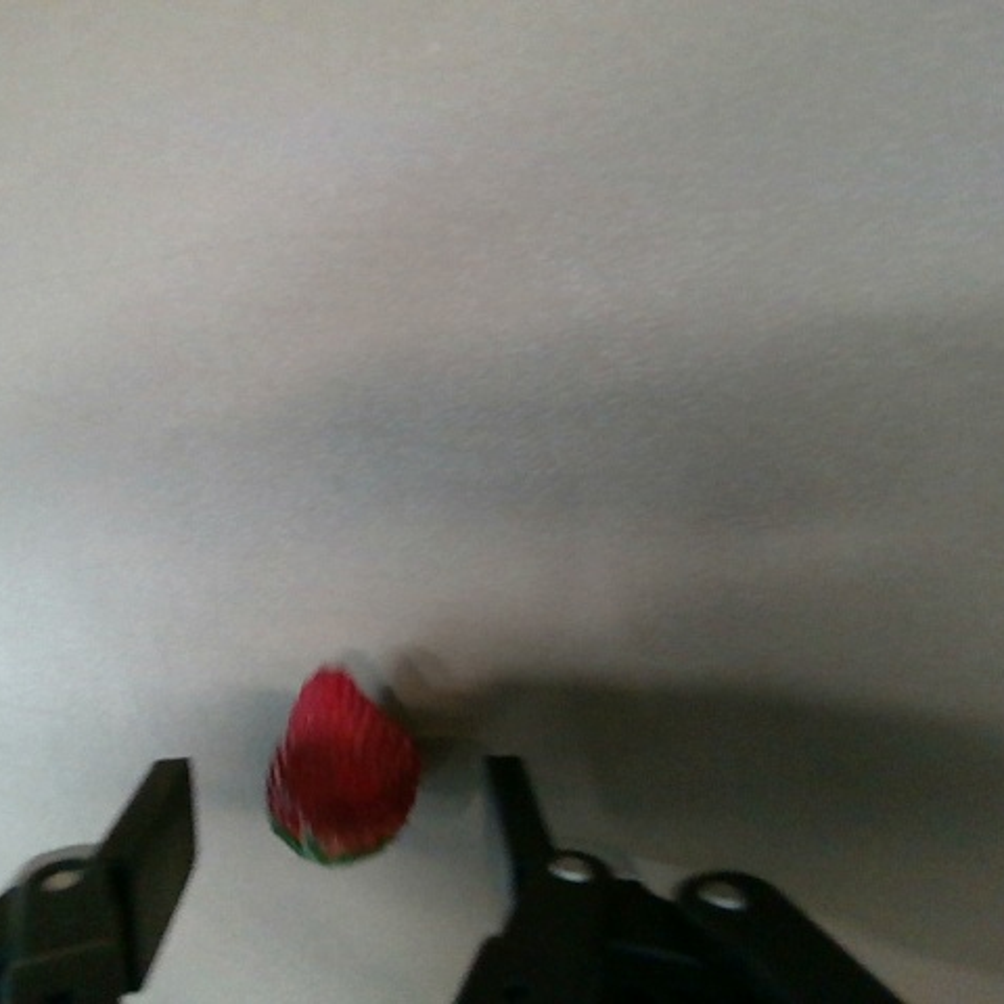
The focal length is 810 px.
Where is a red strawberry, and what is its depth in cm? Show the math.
Location: (341, 783)
Opposite edges: (277, 831), (390, 719)
Size in pixels = √((390 − 277)² + (831 − 719)²) = 159 px
Real size ≈ 3.1 cm
Distance from the camera = focal length × real size ÷ size in pixels = 810 × 3.1 ÷ 159 = 15.8 cm
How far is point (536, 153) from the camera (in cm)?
12.6
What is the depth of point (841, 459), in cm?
11.2
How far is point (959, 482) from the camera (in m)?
0.105
